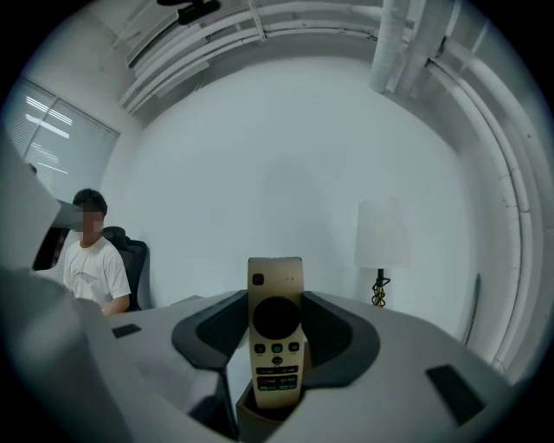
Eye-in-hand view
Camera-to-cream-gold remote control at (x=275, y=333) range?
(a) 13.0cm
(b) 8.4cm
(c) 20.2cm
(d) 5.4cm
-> b
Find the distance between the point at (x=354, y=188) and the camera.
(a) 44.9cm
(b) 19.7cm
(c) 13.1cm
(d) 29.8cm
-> a
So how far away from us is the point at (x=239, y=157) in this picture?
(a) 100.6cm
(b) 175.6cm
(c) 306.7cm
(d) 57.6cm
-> d
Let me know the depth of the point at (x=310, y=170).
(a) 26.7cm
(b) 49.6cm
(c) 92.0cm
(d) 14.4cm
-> b
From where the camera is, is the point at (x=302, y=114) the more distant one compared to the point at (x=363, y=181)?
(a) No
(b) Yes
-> b
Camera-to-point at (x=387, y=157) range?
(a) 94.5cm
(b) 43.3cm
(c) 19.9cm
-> b
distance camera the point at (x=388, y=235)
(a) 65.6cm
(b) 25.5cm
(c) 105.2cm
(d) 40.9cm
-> b
